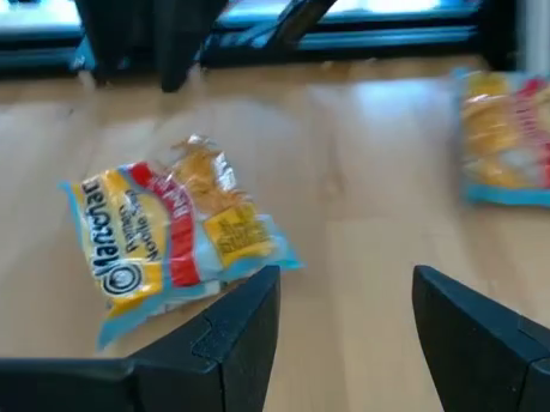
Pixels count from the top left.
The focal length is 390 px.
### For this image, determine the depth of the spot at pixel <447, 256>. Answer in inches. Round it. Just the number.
10

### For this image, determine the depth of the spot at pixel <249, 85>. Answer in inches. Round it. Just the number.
16

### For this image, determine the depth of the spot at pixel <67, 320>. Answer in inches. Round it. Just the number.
10

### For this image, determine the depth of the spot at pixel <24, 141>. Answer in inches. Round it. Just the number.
14

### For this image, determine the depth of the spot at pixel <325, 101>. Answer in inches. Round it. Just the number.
15

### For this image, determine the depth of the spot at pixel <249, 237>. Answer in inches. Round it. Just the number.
9

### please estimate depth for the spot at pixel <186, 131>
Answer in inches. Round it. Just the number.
14

